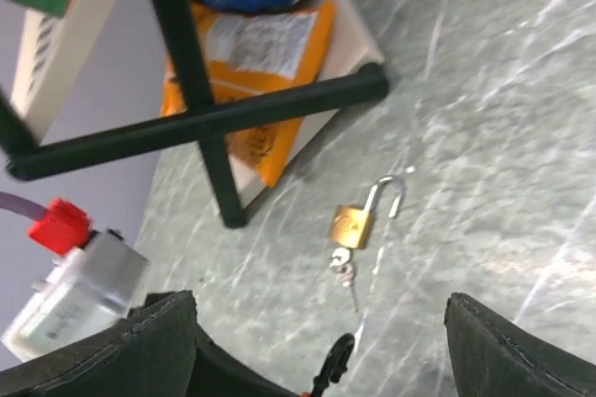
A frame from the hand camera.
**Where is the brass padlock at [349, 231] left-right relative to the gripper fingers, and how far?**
1.3cm to the right

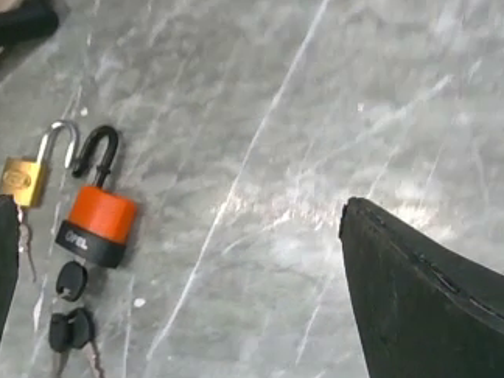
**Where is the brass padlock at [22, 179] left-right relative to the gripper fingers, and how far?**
12.4cm to the left

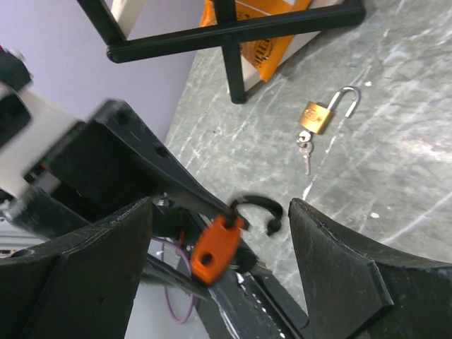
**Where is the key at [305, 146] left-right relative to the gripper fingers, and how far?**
9.9cm to the right

